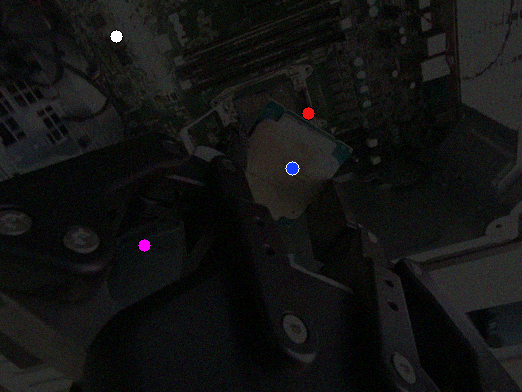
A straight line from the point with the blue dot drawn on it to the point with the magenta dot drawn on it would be 288 mm long.
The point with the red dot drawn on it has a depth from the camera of 322 mm.
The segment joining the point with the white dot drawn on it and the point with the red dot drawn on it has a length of 189 mm.
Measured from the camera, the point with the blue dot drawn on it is 152 mm away.
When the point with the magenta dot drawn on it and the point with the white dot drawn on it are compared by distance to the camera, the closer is the point with the white dot drawn on it.
